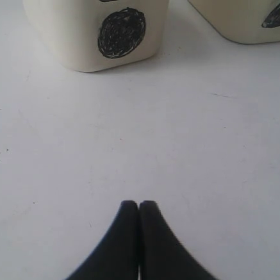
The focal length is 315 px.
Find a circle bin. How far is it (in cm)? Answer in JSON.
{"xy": [97, 32], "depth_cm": 36.8}
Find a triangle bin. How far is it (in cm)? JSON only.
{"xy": [263, 19], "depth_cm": 45.9}
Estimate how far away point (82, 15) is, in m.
0.35
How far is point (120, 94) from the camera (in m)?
0.39
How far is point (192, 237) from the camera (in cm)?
25.2
